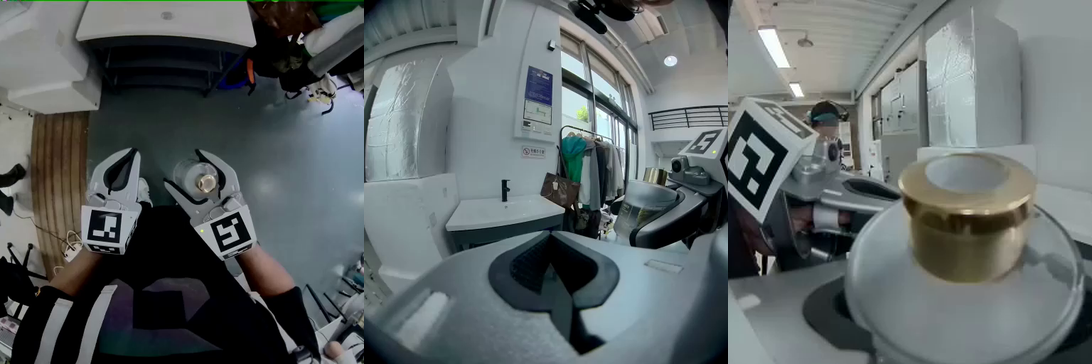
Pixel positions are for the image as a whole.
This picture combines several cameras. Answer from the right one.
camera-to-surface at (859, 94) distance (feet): 13.7
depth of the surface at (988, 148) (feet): 2.4
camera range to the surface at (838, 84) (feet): 14.7
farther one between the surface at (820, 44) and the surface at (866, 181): surface at (820, 44)
